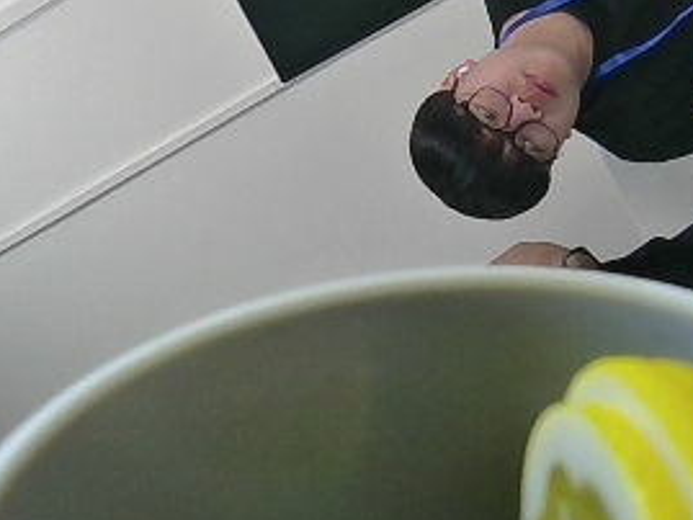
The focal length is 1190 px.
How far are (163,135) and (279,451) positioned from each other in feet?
8.650

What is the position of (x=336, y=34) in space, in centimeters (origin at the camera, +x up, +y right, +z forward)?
(13.5, -0.6, 71.5)

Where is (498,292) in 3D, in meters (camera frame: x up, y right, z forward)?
(-0.004, 0.017, 0.130)

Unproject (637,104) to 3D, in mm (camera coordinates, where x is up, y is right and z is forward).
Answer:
(209, 389, 1588)

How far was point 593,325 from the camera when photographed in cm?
12.7

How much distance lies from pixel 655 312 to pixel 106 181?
8.822ft

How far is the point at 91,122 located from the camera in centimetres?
269.7

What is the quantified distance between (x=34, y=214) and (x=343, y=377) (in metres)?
2.731

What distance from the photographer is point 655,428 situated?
9.9 cm

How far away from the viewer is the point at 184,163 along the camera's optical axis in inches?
108.40

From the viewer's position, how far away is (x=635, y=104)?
158.9 cm

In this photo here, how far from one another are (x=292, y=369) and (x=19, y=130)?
2679 millimetres

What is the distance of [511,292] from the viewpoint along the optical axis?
0.424 ft

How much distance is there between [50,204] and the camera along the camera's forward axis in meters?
2.760

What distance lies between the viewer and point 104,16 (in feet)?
8.555

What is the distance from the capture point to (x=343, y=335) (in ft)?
0.431
